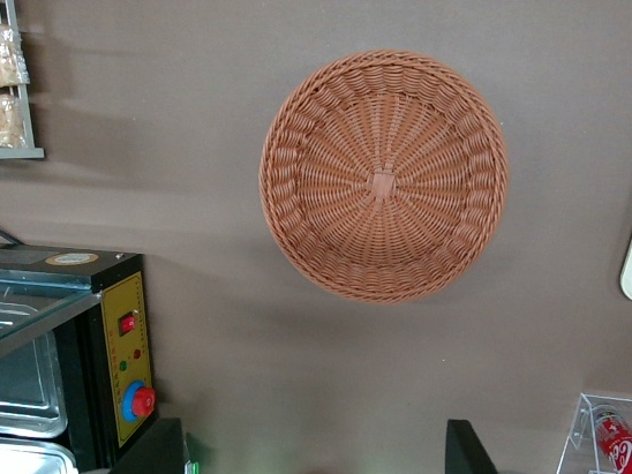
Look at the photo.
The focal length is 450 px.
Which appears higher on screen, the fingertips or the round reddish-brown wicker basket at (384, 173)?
the round reddish-brown wicker basket at (384, 173)
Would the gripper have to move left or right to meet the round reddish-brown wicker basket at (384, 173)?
right
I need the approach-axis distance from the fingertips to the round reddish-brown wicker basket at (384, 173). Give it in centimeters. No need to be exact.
43
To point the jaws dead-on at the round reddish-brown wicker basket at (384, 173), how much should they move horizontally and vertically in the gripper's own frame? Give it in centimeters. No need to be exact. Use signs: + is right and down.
[6, -12]
